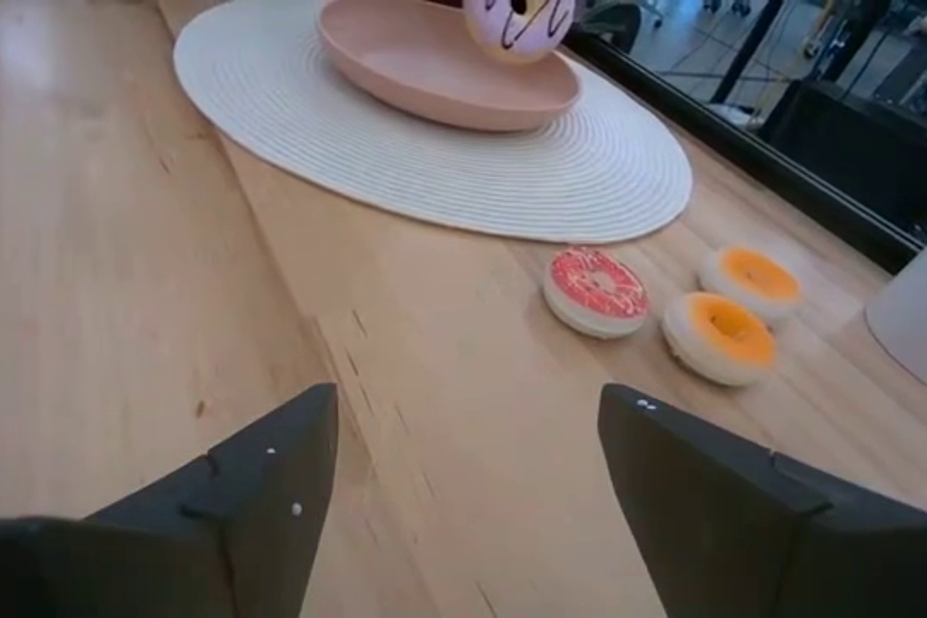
Tell me: the red-frosted donut at (x=593, y=289) or the purple donut at (x=517, y=26), which is nearer the camera? Reply in plain English.
In the depth comparison of the red-frosted donut at (x=593, y=289) and the purple donut at (x=517, y=26), the closer one is the red-frosted donut.
How wide should I open the fingers to get around the red-frosted donut at (x=593, y=289)? Round it. Reply in plain English.
The true width of the red-frosted donut at (x=593, y=289) is 5 centimetres.
